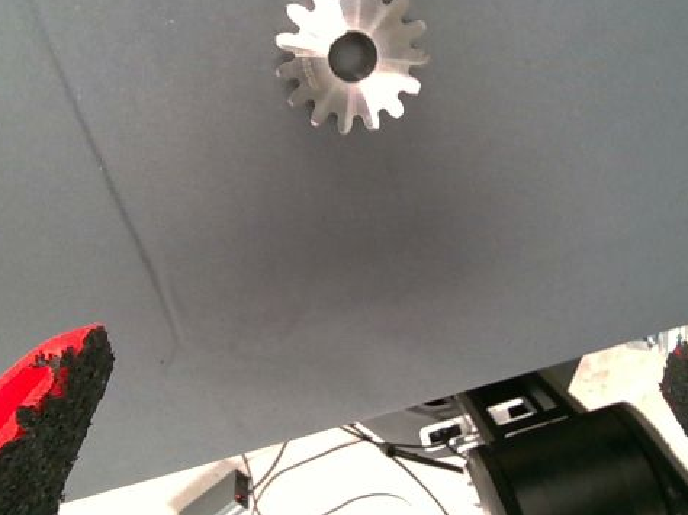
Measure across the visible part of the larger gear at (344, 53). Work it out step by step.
Actual span ≈ 4.3 cm
Opposite edges: (294, 55), (420, 50)
Span in pixels = √((420 − 294)² + (55 − 50)²) = 126 px
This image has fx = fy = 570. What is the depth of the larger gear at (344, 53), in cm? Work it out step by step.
Depth = focal length × actual span / span in pixels = 570 × 4.3 / 126 = 19.5 cm
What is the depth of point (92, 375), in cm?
8.9
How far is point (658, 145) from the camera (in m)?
0.250
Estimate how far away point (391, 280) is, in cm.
26.0
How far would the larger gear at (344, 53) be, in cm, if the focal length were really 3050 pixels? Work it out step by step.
Depth = focal length × actual span / span in pixels = 3050 × 4.3 / 126 = 104.1 cm
